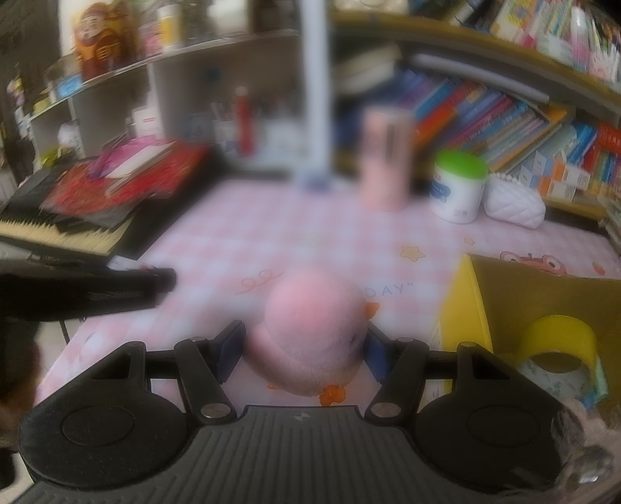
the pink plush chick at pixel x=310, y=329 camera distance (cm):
11.6
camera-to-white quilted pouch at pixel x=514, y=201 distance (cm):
39.2
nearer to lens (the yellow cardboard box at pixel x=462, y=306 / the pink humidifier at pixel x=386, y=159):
yellow cardboard box
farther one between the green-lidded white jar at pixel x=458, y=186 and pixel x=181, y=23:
pixel x=181, y=23
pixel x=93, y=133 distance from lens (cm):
74.7
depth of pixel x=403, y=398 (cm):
6.0
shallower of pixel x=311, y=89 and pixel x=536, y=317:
pixel x=536, y=317
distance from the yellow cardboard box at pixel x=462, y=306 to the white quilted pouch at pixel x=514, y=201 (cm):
36.2
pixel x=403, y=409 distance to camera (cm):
5.6
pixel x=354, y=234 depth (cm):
41.4
